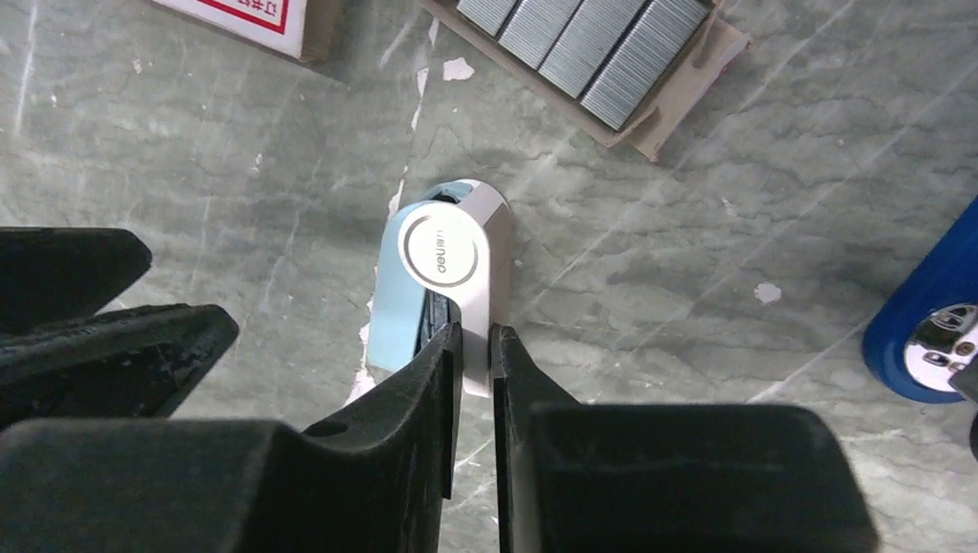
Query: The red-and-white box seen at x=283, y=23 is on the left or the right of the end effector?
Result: Left
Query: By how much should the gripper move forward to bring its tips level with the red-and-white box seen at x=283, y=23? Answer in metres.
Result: Roughly 0.051 metres
